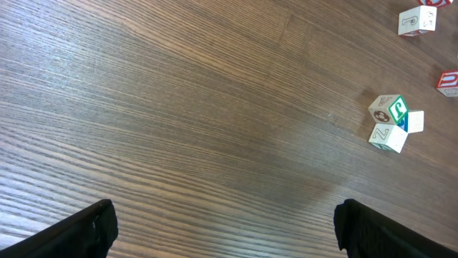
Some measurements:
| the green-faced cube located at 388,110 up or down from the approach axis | Down. |
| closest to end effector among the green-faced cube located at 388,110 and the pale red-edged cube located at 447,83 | The green-faced cube. |
